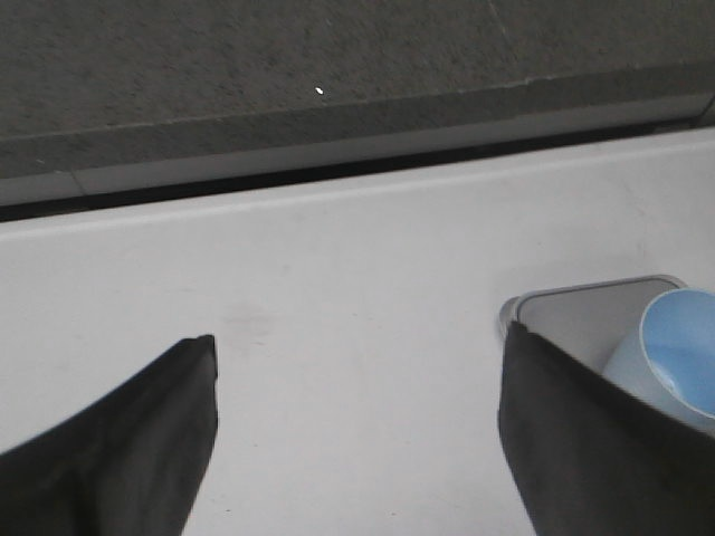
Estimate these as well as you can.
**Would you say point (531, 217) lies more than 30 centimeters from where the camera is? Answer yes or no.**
yes

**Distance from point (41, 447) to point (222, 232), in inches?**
16 inches

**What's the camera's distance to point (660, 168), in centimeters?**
53 centimeters

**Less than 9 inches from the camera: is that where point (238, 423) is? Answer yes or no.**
no

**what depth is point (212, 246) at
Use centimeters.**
46 centimeters

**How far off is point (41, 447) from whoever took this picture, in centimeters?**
7 centimeters

